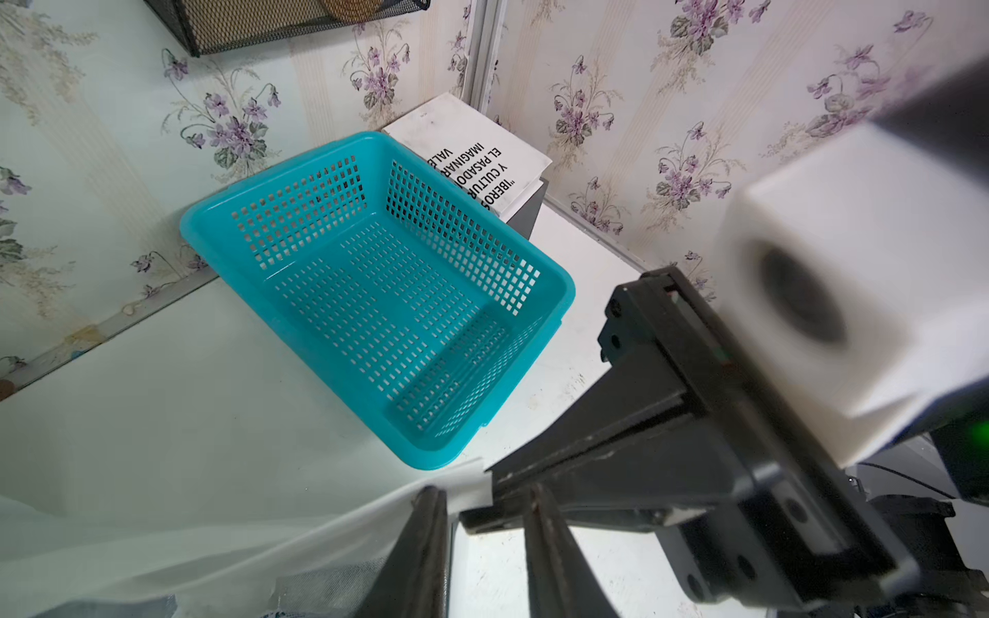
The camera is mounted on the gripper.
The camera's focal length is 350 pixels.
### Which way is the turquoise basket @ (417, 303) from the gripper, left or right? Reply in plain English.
The turquoise basket @ (417, 303)? left.

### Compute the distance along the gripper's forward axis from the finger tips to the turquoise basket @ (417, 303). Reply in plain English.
Close to 351 millimeters.

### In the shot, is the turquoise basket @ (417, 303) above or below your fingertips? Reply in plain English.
The turquoise basket @ (417, 303) appears above the fingertips in the shot.

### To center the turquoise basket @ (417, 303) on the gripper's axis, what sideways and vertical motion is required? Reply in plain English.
Shift 94 millimeters to the left and 119 millimeters down.

